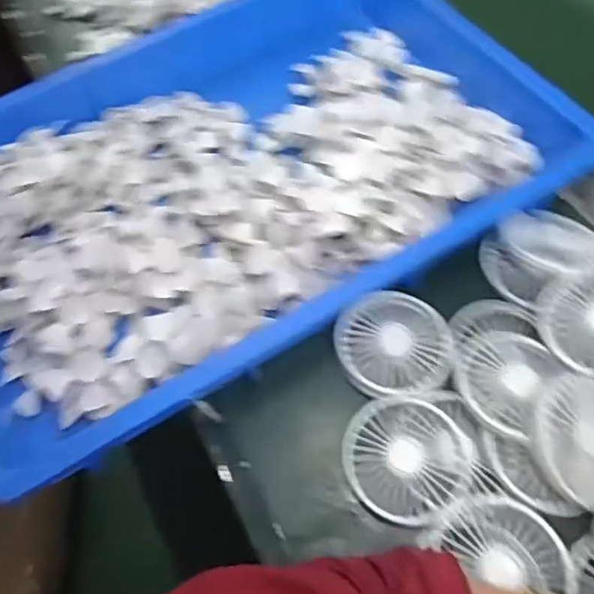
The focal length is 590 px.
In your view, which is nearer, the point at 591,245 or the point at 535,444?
the point at 535,444

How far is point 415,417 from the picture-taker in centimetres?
48.1

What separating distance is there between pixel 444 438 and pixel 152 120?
428 millimetres

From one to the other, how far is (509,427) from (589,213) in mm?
235

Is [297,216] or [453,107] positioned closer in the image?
[297,216]

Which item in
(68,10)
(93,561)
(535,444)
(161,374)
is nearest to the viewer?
(535,444)

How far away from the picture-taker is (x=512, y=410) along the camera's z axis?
46.7cm

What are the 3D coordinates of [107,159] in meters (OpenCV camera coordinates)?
(-0.194, -0.142, 0.576)

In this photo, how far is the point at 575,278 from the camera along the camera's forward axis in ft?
1.637

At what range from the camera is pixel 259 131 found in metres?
0.605

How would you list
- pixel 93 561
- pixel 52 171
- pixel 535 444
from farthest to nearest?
pixel 93 561 → pixel 52 171 → pixel 535 444

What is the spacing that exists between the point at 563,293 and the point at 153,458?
917 millimetres

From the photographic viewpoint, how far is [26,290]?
1.634 ft

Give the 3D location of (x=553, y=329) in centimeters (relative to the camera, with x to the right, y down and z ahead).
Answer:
(20.2, 2.2, 49.7)

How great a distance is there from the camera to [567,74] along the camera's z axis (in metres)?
0.650

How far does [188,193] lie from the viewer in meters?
0.556

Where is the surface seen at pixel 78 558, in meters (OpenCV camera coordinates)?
(-0.406, 0.472, 1.124)

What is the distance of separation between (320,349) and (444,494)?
0.517 feet

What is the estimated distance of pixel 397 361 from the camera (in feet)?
1.638

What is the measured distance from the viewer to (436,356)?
1.636 ft

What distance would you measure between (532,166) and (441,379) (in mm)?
236

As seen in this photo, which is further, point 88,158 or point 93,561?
point 93,561

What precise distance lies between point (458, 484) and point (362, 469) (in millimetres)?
69
